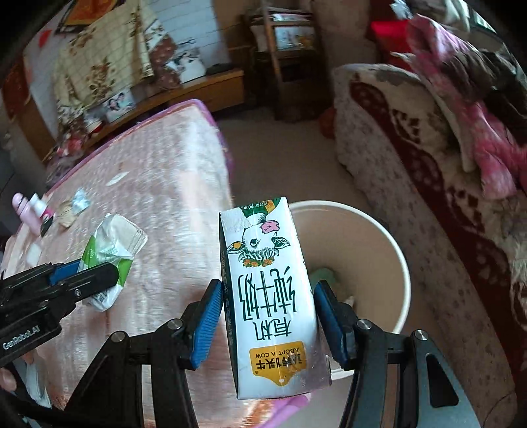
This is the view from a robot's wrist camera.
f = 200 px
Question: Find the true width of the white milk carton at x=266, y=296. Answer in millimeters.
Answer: 45 mm

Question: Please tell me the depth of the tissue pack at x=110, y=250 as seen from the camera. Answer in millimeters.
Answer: 112 mm

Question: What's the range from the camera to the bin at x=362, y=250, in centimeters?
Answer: 32.7 cm

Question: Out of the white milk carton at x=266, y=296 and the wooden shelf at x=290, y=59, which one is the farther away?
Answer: the wooden shelf

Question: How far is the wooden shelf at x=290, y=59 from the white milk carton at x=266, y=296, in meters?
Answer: 1.417 m

